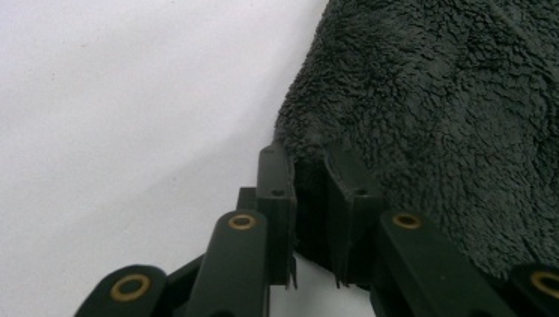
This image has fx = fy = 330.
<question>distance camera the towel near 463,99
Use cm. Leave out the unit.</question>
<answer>13.3</answer>
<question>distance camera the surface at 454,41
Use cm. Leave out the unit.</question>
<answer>14.5</answer>
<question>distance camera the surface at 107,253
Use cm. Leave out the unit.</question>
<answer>10.6</answer>
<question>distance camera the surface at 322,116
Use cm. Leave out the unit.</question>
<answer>11.7</answer>
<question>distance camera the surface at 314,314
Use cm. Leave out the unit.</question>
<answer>10.9</answer>
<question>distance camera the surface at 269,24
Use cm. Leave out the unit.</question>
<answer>15.0</answer>
